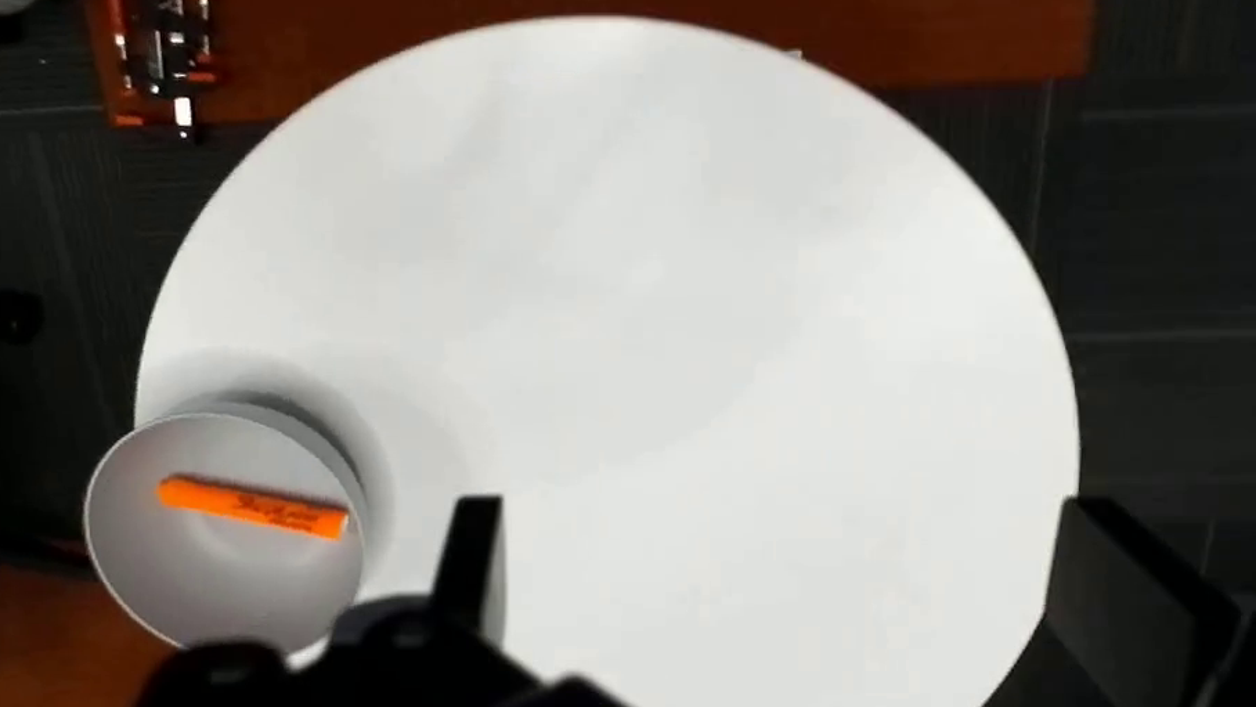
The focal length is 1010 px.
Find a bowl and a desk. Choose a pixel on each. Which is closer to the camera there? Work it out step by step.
Bowl: pixel (217, 590), depth ≈ 67.8 cm
Desk: pixel (659, 266), depth ≈ 59.8 cm
Comparison: 59.8 < 67.8
Closer to the camera: desk
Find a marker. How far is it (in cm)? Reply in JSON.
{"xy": [252, 505], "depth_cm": 65.9}
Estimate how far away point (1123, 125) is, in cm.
134.0
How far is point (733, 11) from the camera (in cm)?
130.6
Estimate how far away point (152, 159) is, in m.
1.41
